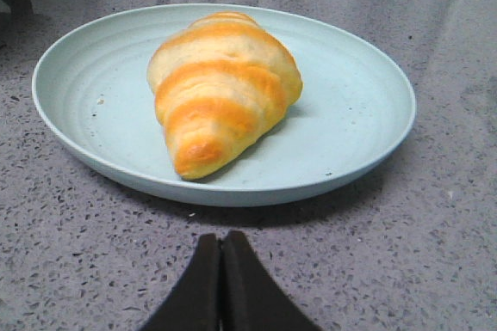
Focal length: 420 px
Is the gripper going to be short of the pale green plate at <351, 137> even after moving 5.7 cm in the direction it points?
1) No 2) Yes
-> 2)
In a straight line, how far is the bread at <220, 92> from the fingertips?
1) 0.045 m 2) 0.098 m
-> 2)
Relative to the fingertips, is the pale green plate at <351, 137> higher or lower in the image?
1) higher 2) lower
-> 1)
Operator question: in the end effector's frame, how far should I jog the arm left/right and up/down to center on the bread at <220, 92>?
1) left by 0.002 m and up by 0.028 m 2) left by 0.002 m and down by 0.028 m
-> 1)
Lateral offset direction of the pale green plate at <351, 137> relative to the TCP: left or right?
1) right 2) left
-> 1)
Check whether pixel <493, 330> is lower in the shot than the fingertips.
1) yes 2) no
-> 1)
